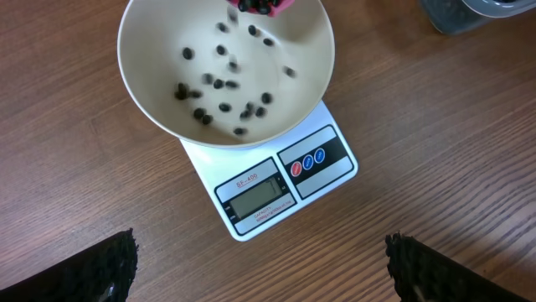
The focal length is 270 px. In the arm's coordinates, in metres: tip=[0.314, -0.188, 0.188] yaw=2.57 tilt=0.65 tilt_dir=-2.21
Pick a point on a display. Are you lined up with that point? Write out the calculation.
Display: at (265, 192)
Going straight down, the gripper lands at: (256, 219)
Error right in the image: about 0.008 m
Error up in the image: about 0.026 m
Image right, in the arm's axes = (cos(yaw), sin(yaw)) = (cos(2.57), sin(2.57)) = (-0.841, 0.541)
Image up, in the arm's axes = (-sin(yaw), cos(yaw)) = (-0.541, -0.841)
Move = error right * image right + error up * image up = 0.008 * (-0.841, 0.541) + 0.026 * (-0.541, -0.841) = (-0.021, -0.018) m
Goal = tip + move = (0.314, -0.188) + (-0.021, -0.018) = (0.293, -0.206) m
Distance to move = sqrt((-0.021)^2 + (-0.018)^2) = 0.028 m
Lined up (within 0.02 m)? 0.028 >= 0.02, so no
